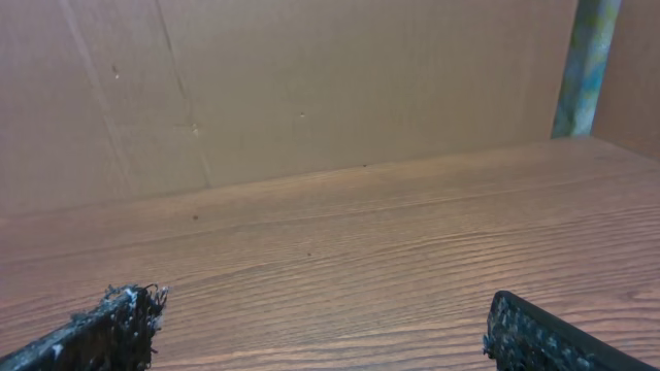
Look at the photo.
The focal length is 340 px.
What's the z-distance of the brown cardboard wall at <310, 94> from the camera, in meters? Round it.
It's 0.58m away.
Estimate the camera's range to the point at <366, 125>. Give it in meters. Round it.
Close to 0.61m.
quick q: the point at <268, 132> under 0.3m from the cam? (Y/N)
N
